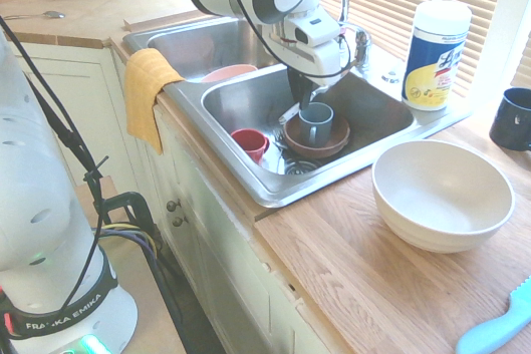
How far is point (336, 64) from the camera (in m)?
0.676
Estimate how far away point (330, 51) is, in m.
0.660
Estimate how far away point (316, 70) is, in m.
0.687
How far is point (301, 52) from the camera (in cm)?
70.7
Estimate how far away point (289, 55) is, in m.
0.742
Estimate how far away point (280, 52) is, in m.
0.765
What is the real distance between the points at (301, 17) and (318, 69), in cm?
9.2
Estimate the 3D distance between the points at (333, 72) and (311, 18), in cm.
9.8
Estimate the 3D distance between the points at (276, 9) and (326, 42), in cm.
12.2
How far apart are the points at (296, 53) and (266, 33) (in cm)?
9.8
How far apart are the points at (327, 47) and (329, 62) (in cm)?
2.5
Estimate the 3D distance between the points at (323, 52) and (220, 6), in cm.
18.2
